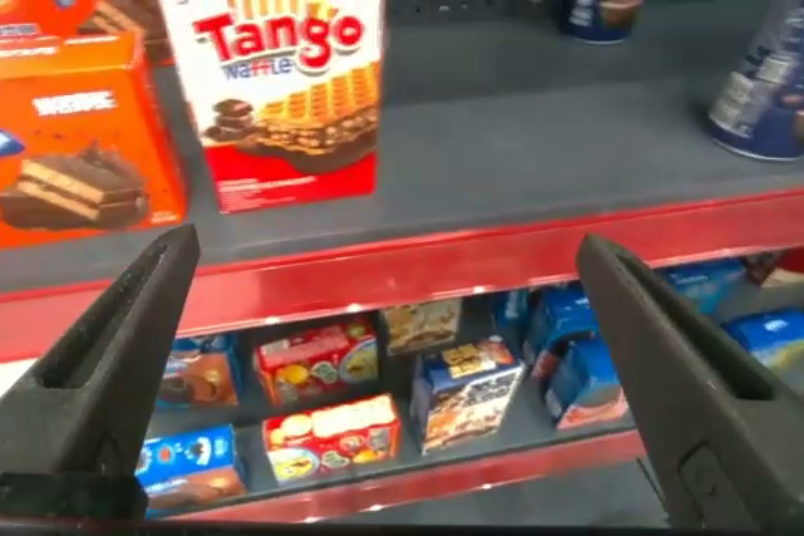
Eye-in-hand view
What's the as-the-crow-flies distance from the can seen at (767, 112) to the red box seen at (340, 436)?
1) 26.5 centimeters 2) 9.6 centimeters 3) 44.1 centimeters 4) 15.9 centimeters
3
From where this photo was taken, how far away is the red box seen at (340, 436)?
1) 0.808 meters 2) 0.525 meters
2
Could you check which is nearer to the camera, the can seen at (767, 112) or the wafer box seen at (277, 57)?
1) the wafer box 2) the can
1
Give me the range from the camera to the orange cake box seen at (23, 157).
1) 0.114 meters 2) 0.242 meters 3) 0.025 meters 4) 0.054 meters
2
